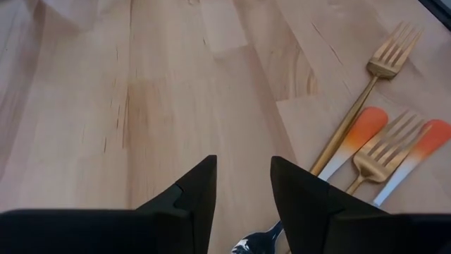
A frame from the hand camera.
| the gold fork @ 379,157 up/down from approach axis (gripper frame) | down 1.0 inches |
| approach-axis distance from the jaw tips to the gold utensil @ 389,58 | 5.2 inches |
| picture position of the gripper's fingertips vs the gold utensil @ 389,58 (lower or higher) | lower |
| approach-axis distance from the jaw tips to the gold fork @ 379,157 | 2.4 inches |
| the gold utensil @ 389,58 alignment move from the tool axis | right 5.7 inches / up 1.8 inches |
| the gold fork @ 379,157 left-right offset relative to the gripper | right 4.3 inches |
